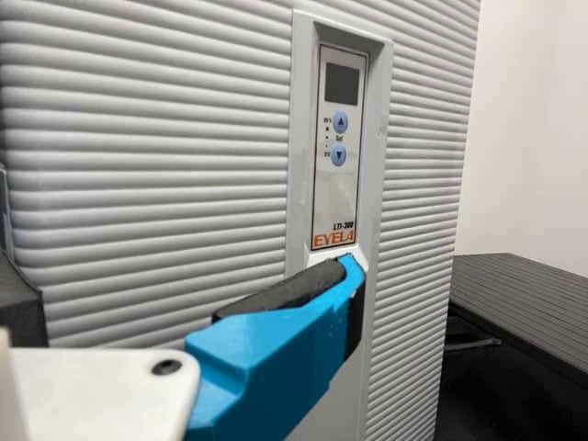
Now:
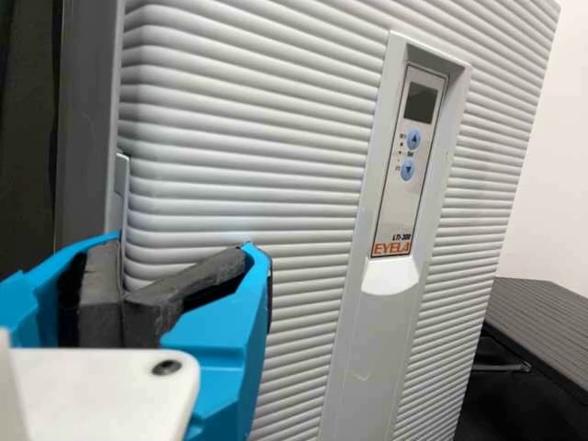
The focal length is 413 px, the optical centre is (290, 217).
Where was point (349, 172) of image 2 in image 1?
[271, 162]
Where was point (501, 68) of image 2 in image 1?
[426, 41]
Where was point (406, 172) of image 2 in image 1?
[337, 157]
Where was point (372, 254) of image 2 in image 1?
[312, 247]
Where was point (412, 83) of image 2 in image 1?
[328, 63]
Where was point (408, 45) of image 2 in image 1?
[316, 24]
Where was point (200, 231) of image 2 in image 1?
[100, 242]
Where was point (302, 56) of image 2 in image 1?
[194, 43]
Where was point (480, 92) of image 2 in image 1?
[406, 67]
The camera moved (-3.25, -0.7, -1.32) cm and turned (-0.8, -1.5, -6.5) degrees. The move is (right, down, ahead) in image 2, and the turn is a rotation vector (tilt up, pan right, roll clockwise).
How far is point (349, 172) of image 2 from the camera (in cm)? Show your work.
In image 1: (271, 162)
Lens distortion: small
Corrected for the turn = (271, 162) rotated by (0.8, 1.5, 6.5) degrees = (288, 155)
Disparity in x = 288 - 349 = -61 px
Pixels from centre = 288 - 290 = -2 px
Depth = (focal length * move right - pixels from centre * move ahead) / disparity = (413 * (-3.25) - (-2) * (-1.32)) / (-61) = (-1342.25 - 2.64) / (-61) = -1344.89 / (-61) = 22.0 cm
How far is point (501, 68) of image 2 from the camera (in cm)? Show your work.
In image 1: (426, 41)
Lens distortion: small
Corrected for the turn = (426, 41) rotated by (0.8, 1.5, 6.5) degrees = (459, 50)
Disparity in x = 459 - 501 = -42 px
Pixels from centre = 459 - 290 = 169 px
Depth = (focal length * move right - pixels from centre * move ahead) / disparity = (413 * (-3.25) - 169 * (-1.32)) / (-42) = (-1342.25 - (-223.08)) / (-42) = -1119.17 / (-42) = 26.6 cm
